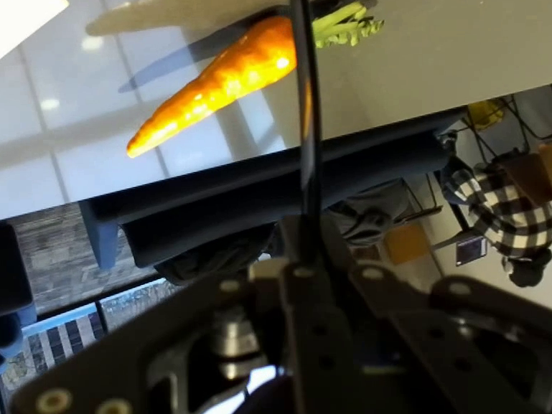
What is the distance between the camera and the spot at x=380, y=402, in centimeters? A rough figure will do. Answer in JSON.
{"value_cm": 9}

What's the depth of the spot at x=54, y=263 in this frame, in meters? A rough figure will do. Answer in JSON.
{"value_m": 4.39}

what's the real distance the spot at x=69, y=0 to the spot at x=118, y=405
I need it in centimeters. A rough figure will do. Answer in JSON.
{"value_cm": 24}

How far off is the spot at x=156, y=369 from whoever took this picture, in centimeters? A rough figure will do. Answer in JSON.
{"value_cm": 9}

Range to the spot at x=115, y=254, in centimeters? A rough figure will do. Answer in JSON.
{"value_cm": 238}

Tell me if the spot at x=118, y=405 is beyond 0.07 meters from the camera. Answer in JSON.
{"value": true}

